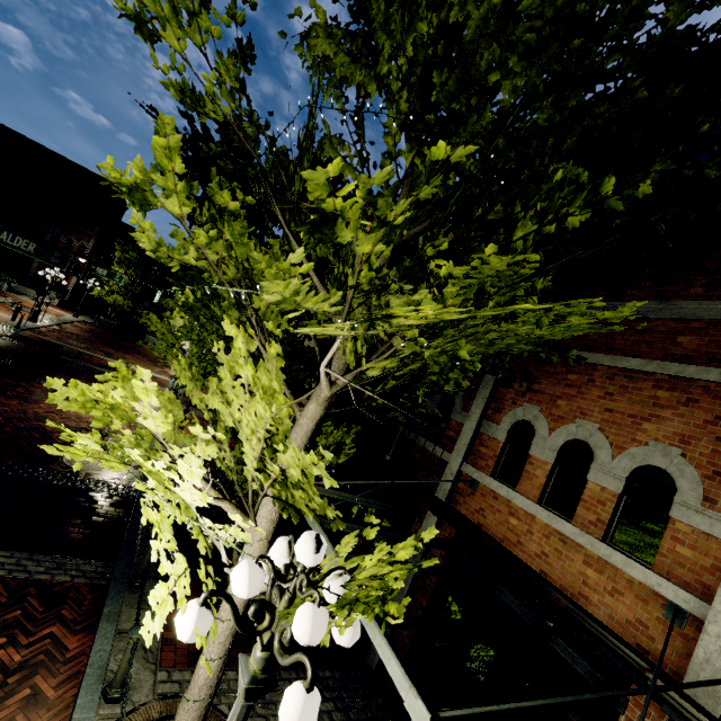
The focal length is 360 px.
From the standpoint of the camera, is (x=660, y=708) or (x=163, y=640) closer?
(x=660, y=708)

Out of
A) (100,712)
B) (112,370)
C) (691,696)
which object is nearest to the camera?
(691,696)

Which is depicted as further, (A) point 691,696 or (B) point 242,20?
(A) point 691,696

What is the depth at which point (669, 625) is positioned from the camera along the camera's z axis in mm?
3639

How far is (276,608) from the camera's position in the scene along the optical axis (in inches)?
108

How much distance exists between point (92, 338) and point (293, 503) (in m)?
29.0

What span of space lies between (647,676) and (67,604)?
7.79 meters

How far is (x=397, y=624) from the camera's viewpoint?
364 centimetres

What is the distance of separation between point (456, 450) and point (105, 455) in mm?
5850

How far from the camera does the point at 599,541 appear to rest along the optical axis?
15.2 ft

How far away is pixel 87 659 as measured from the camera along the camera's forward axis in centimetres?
499

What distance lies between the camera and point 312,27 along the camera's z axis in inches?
130

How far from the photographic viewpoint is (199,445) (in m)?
3.17

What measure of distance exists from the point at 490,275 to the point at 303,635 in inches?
104

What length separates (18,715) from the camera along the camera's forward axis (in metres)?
4.12

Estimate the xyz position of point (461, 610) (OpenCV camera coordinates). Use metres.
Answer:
(1.74, 4.32, 6.24)

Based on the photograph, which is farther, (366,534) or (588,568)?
(588,568)

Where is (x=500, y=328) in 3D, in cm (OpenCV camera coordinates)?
(137, -31, 352)

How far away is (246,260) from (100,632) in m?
5.80

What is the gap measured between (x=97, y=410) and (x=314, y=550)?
2.67m

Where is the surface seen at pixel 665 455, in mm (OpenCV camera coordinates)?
(3754, 1173, 4441)

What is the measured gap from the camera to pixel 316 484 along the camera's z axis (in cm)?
639

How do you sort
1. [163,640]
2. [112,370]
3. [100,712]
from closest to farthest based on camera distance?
[100,712] → [163,640] → [112,370]
